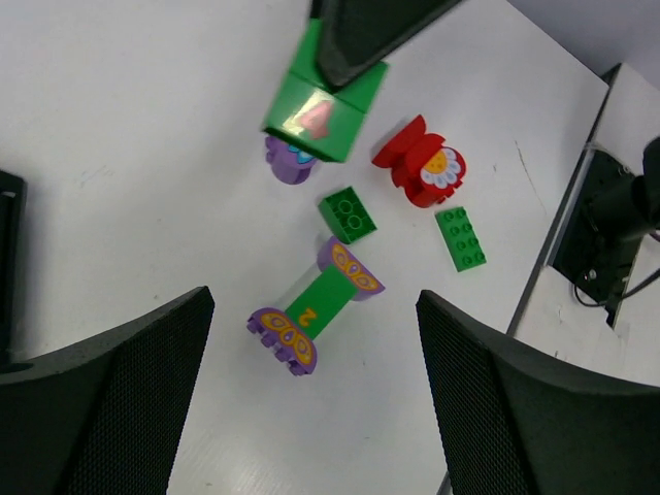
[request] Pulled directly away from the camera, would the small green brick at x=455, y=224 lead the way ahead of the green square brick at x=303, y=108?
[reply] yes
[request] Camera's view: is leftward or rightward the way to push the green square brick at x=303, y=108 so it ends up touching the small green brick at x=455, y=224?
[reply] rightward
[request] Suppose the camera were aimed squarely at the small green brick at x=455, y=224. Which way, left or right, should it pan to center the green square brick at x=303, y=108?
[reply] left
